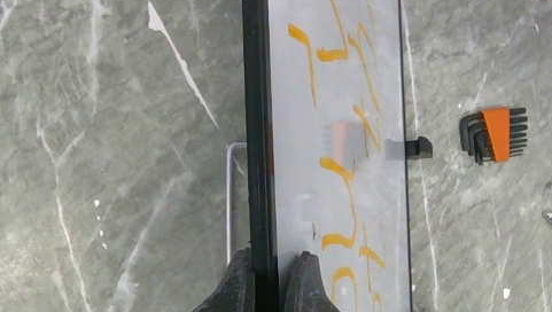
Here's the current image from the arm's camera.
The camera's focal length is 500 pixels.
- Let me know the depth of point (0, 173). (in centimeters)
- 32.8 centimeters
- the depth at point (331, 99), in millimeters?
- 184 millimeters
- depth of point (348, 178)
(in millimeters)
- 196 millimeters
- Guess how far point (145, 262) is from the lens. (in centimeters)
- 34.8 centimeters
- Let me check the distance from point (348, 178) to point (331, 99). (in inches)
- 1.3 inches
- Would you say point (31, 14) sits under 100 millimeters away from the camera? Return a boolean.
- false
